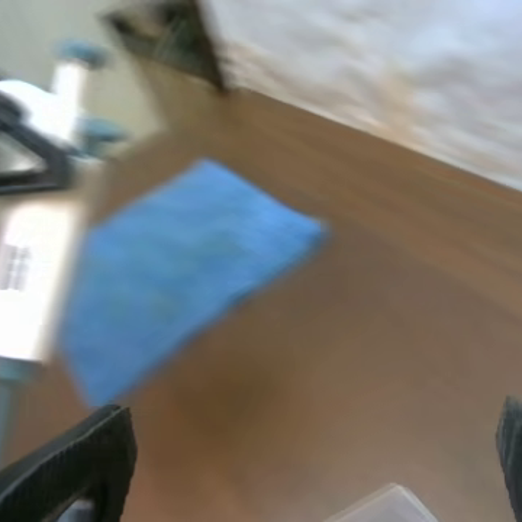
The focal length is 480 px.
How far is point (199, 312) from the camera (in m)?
0.520
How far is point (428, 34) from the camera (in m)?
0.522
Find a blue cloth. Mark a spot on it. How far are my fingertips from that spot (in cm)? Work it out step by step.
Where the fingertips would meet: pixel (319, 410), depth ≈ 9.9 cm
Blue cloth: pixel (202, 241), depth ≈ 60.8 cm
Forward = object depth - fingertip depth = 60.8 - 9.9 = 50.9 cm
Right of the fingertips ≈ -14.7 cm
Down from the fingertips ≈ -5.9 cm
Straight-line distance = √(forward² + right² + down²) = √(50.9² + (-14.7)² + (-5.9)²) = 53.3 cm
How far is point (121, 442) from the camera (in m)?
0.090
